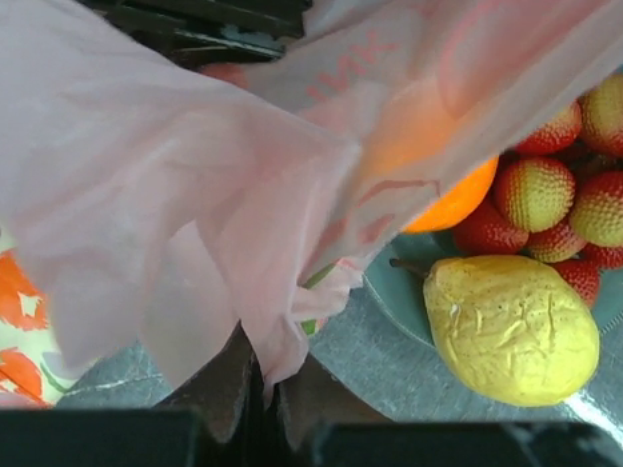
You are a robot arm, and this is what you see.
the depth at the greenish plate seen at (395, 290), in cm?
29.4 cm
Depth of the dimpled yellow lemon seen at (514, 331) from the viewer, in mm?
236 mm
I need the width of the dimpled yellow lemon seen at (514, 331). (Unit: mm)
74 mm
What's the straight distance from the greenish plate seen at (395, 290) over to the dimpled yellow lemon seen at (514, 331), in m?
0.072 m
